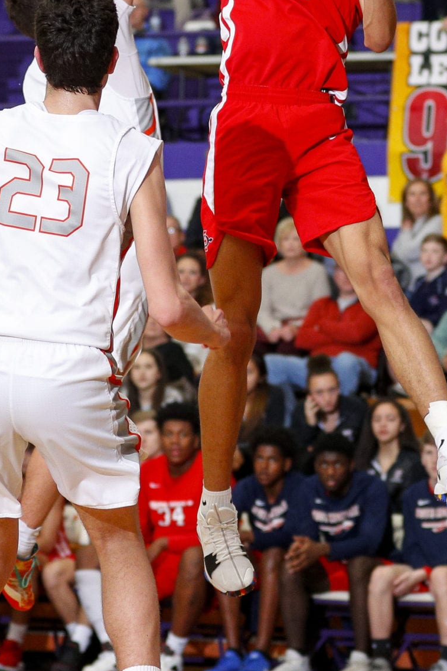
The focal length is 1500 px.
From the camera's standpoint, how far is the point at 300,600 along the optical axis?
346 inches

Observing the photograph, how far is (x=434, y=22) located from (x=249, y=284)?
7.22 m

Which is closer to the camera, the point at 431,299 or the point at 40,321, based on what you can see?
the point at 40,321

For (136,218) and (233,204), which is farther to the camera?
(233,204)

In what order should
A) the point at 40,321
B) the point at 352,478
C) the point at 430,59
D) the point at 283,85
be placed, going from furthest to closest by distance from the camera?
the point at 430,59, the point at 352,478, the point at 283,85, the point at 40,321

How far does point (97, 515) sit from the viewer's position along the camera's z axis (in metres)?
4.07

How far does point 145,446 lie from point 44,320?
559 cm

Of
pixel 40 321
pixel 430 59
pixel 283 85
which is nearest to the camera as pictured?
pixel 40 321

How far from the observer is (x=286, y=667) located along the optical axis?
862 cm

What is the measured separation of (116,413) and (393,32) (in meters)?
1.92

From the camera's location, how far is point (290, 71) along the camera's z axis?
500cm

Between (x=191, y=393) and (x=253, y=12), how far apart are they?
510 centimetres

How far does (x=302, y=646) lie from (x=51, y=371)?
5.29 m

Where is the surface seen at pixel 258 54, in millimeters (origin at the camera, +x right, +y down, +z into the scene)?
(117, -945, 5010)

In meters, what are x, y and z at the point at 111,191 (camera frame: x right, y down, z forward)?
(-0.29, -0.38, 3.91)

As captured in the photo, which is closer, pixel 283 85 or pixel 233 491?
pixel 283 85

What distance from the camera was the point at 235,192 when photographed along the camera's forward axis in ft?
16.5

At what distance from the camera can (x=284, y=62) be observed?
16.4ft

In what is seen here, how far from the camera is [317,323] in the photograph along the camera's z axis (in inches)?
411

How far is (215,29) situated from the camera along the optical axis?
12.8 metres

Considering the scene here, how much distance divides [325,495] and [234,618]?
35.1 inches

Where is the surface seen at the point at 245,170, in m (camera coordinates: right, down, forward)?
(0.07, -0.55, 4.98)

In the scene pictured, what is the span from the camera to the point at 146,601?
4.08 meters
